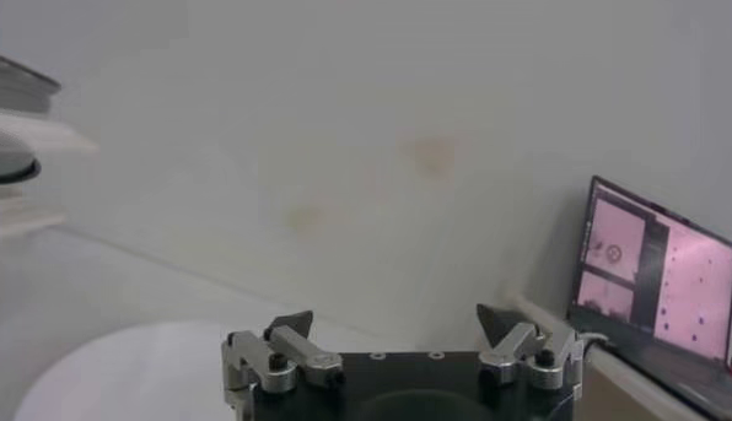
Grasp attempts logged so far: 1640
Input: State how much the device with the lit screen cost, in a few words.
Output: Can't tell from the photo.
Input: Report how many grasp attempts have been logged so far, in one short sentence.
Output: 1640 grasp attempts have been logged so far.
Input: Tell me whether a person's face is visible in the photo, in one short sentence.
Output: No, there is no face visible in the photo.
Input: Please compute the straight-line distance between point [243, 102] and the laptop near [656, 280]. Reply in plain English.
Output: approx 760mm
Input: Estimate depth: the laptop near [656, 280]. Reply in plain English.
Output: 684mm, roughly.
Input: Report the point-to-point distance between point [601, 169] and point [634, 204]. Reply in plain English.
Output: It comes to 84mm.
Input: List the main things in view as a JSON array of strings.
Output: ["gripper with two metal fingers", "laptop with a pinkish screen", "pale wall", "white rounded surface", "blurry grey and white object at the left edge"]
